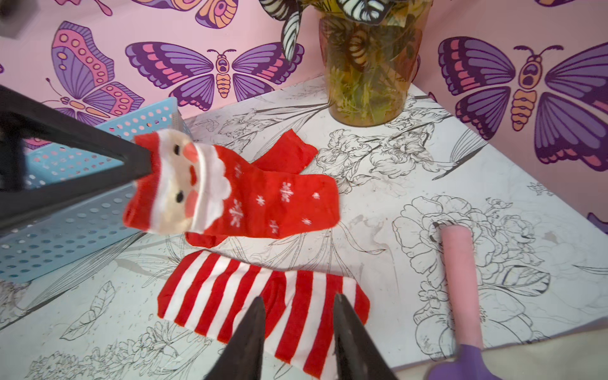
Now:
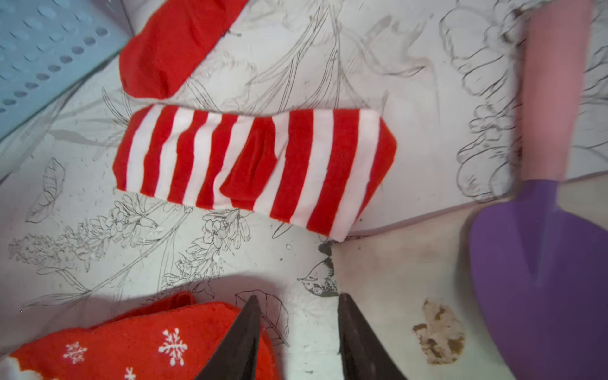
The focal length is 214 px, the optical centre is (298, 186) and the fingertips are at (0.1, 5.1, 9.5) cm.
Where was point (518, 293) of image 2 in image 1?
out of view
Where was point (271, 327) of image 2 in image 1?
out of view
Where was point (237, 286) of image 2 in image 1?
out of view
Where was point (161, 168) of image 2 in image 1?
[196, 302]
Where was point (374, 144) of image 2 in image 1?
[352, 304]
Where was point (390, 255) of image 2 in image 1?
out of view
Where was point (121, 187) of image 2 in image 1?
[160, 315]
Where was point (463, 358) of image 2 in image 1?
out of view
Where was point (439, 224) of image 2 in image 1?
[406, 376]
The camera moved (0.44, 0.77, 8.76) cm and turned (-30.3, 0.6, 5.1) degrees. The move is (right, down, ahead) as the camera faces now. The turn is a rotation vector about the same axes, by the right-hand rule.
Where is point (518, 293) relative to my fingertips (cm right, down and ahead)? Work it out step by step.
Match in image 1: out of view, so can't triangulate
Depth ~ 10.9 cm
Right of the camera ~ 11.3 cm
Down from the camera ~ 5.1 cm
Offset = (right, down, depth) - fingertips = (11.3, 5.1, 10.9) - (0.1, 5.1, 9.5) = (11.2, 0.0, 1.4) cm
Between the fingers? no
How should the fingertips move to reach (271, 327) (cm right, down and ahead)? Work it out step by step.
Match in image 1: out of view, so can't triangulate
Depth ~ 15.4 cm
Right of the camera ~ -1.9 cm
Down from the camera ~ 9.4 cm
Offset = (right, down, depth) - fingertips = (-1.9, 9.4, 15.4) - (0.1, 5.1, 9.5) = (-2.0, 4.3, 5.9) cm
Between the fingers? no
